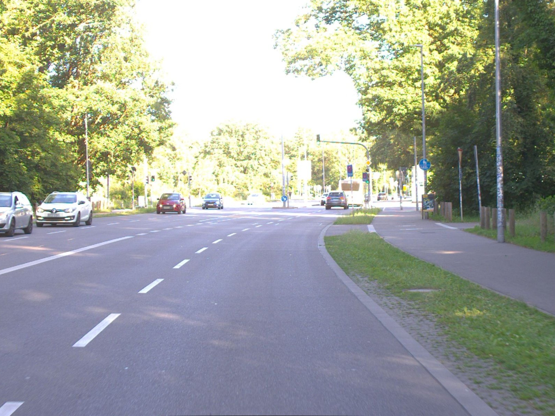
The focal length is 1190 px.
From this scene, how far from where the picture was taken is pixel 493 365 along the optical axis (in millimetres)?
10398

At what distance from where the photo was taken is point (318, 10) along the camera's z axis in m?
73.8

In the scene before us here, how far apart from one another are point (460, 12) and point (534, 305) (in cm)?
5893

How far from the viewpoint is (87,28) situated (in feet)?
253

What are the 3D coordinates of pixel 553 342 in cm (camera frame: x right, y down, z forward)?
(261, 126, 1131)

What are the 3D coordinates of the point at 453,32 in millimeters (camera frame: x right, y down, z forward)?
(10845, -10780, 73406)

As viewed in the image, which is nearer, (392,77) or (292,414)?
(292,414)

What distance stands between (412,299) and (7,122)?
59.7 metres

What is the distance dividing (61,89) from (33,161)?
6.44 m

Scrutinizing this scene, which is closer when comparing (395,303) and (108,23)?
(395,303)

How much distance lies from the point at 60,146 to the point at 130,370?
223 ft

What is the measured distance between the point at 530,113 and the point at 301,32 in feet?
72.3

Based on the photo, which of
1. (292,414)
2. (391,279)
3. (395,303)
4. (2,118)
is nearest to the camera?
(292,414)

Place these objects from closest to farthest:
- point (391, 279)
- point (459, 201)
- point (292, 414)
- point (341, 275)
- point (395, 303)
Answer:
point (292, 414) → point (395, 303) → point (391, 279) → point (341, 275) → point (459, 201)

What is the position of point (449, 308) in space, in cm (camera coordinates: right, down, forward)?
(216, 126, 1503)

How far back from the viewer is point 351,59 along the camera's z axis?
71849 mm

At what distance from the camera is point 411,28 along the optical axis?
234ft

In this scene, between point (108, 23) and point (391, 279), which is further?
point (108, 23)

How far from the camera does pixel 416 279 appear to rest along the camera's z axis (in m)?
19.3

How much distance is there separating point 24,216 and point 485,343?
29059 millimetres

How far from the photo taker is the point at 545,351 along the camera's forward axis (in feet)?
35.8

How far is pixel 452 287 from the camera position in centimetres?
1775

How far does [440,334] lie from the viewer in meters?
12.7
